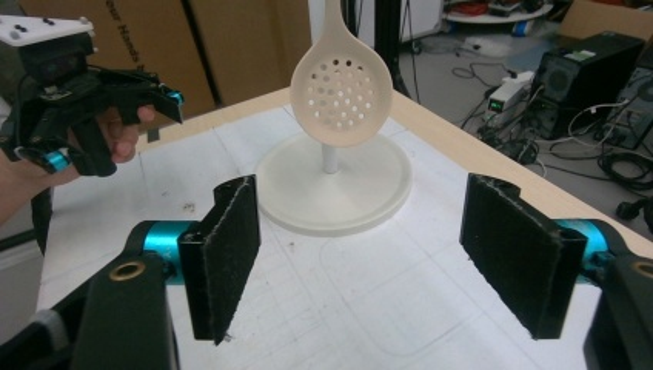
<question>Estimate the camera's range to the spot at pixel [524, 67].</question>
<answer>2.045 meters</answer>
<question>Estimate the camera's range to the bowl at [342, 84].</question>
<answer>0.337 meters</answer>
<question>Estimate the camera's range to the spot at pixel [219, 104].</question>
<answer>2.041 meters</answer>
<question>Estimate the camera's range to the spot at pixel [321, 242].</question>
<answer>0.372 meters</answer>
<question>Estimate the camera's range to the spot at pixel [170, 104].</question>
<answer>0.333 meters</answer>
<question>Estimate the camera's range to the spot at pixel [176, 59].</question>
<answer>1.799 meters</answer>
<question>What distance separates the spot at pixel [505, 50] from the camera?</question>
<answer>2.245 meters</answer>
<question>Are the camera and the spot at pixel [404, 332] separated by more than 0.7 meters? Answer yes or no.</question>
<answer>no</answer>
